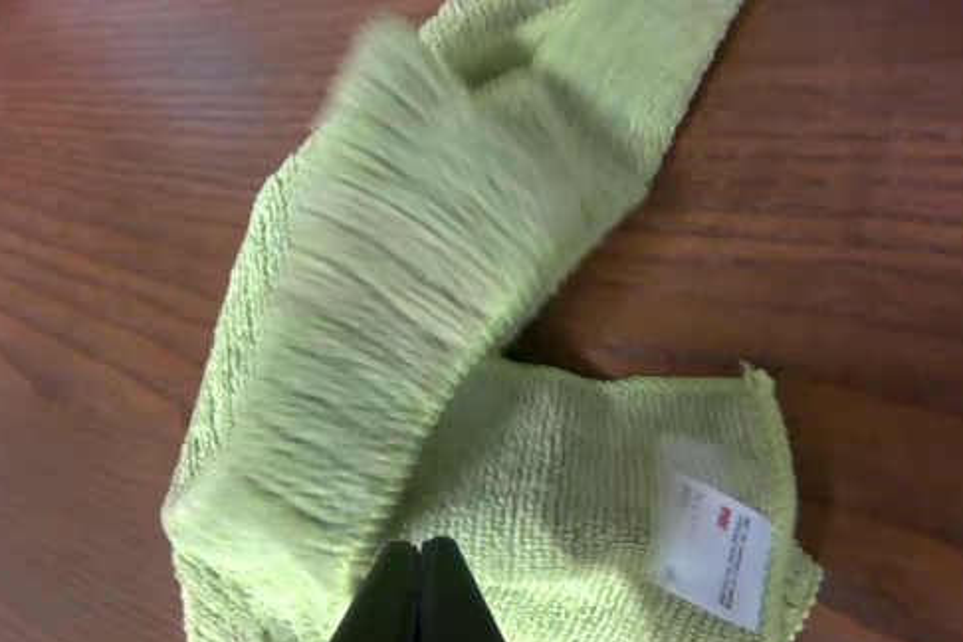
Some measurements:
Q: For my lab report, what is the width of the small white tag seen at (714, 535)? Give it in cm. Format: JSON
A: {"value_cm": 2.0}
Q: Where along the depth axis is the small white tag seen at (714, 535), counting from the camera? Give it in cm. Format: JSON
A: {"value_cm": 11.8}
